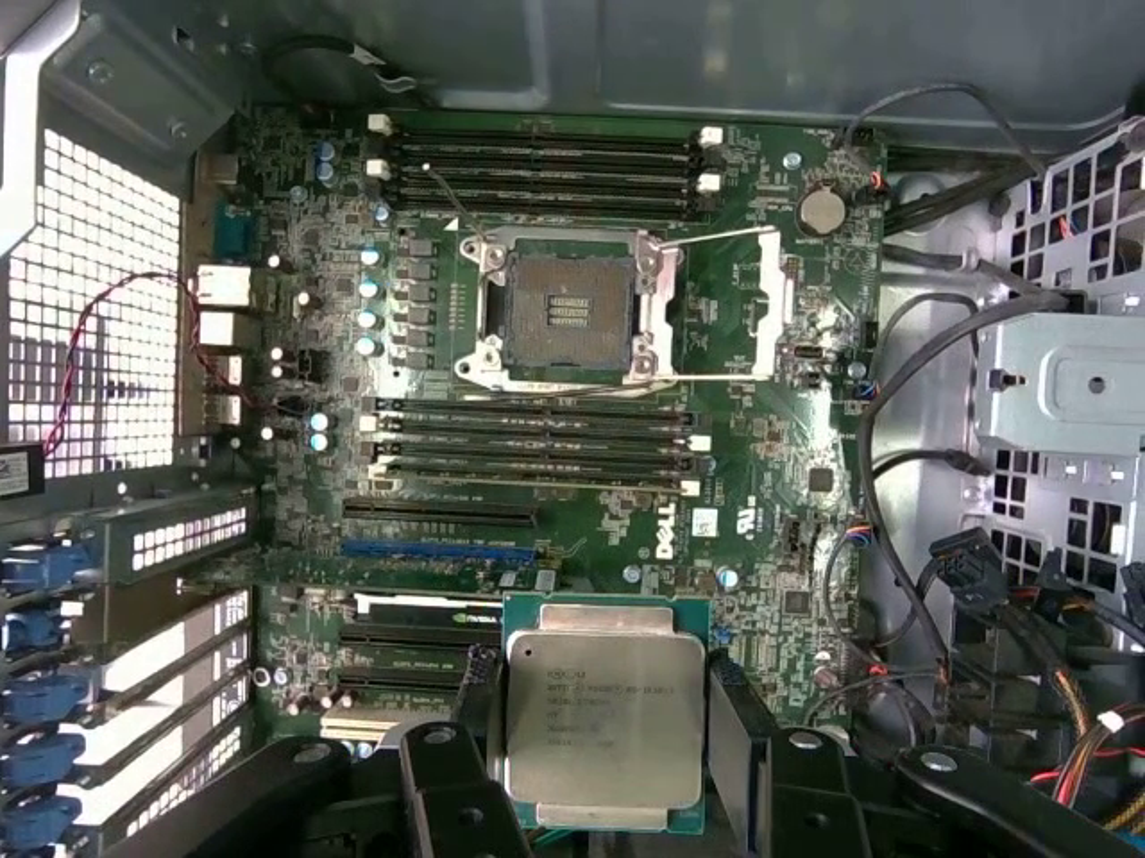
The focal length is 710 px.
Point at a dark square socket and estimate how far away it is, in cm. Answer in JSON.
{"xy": [564, 308], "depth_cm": 32.8}
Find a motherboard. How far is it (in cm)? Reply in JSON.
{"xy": [754, 483], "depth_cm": 33.2}
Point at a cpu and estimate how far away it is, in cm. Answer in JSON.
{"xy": [598, 712], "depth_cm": 15.2}
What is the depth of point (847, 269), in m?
0.33
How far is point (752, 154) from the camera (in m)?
0.33
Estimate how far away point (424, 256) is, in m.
0.33
